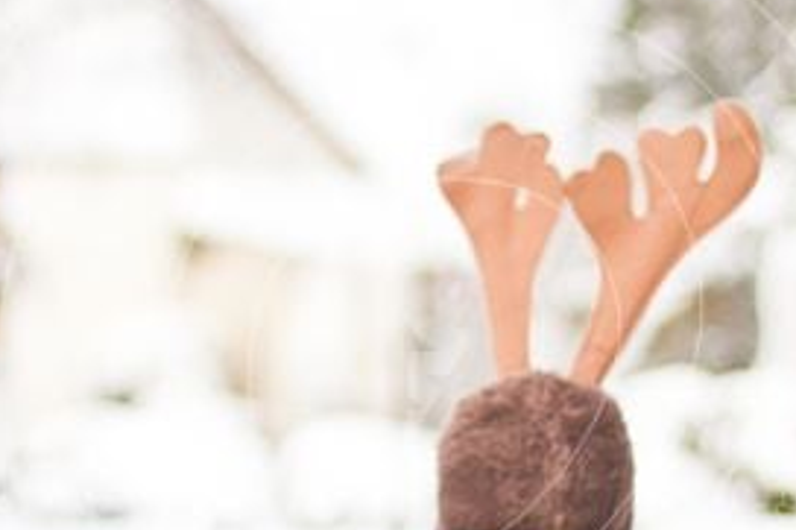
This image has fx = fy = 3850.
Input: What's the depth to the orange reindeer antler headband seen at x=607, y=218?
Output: 3.32 m.
